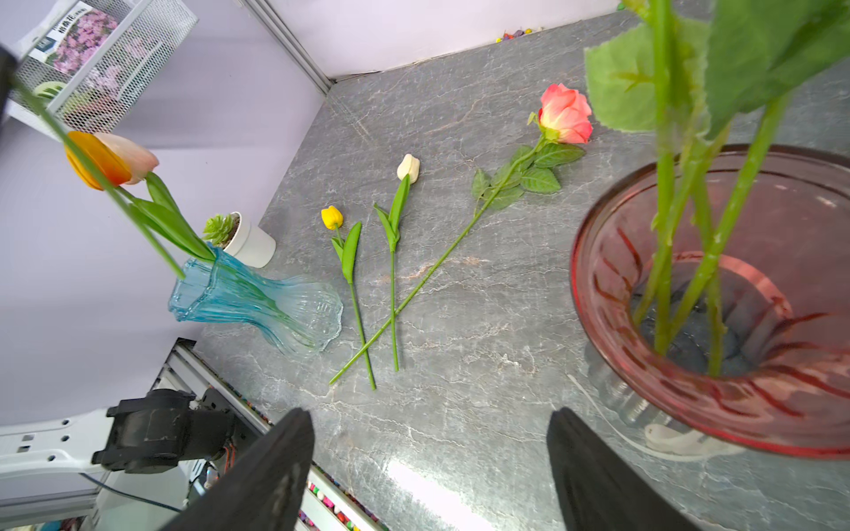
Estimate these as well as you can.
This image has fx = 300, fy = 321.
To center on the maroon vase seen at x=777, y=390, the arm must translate right.
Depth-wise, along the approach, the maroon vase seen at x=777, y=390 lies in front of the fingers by 1.2cm.
